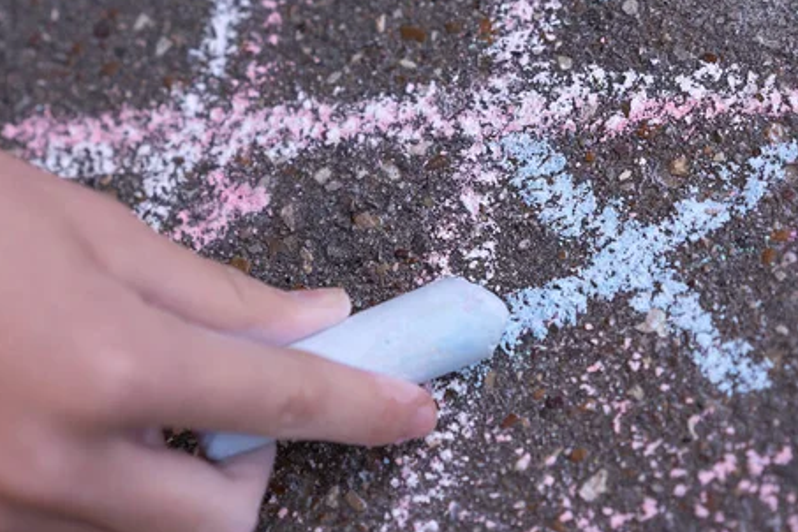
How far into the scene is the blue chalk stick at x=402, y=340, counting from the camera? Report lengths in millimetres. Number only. 327
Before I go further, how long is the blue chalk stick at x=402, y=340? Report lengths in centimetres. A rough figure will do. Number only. 7
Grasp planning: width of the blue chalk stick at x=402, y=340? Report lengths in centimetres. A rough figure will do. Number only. 2
